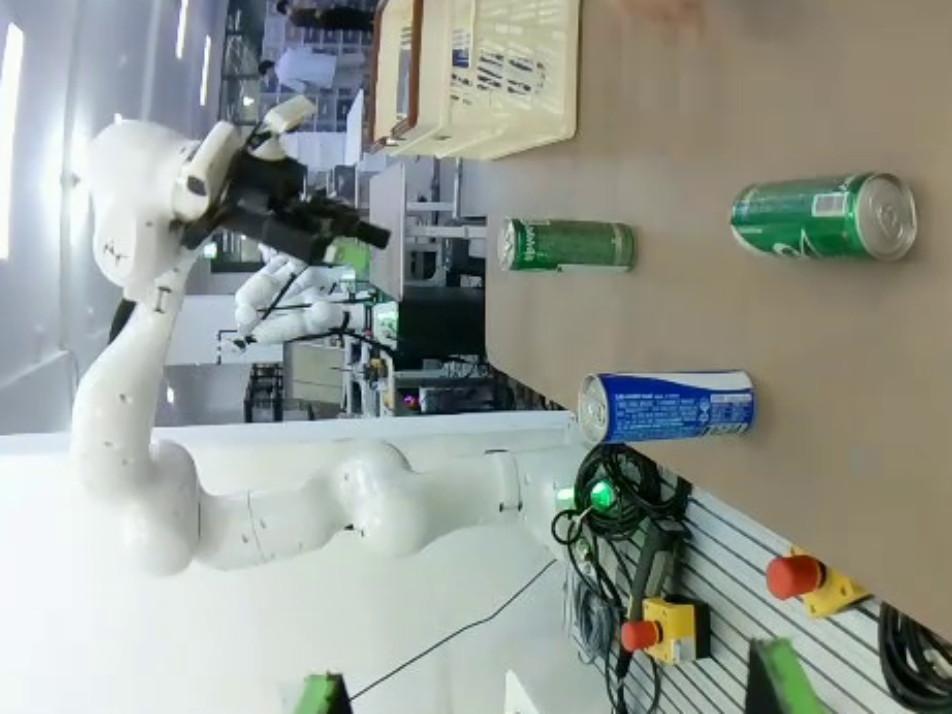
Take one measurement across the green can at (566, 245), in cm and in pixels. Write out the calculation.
Physical size ≈ 13.5 cm
Endpoints: (502, 245), (635, 245)
Apparent size = 635 − 502 = 133 px
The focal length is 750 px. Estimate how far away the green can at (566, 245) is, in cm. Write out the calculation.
Depth = focal length × physical size / apparent size = 750 × 13.5 / 133 = 76.1 cm
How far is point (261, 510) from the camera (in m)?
0.98
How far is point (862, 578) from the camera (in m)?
0.47
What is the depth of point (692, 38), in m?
0.60
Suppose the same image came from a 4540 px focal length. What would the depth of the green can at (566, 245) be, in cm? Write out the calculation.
Depth = focal length × physical size / apparent size = 4540 × 13.5 / 133 = 460.8 cm
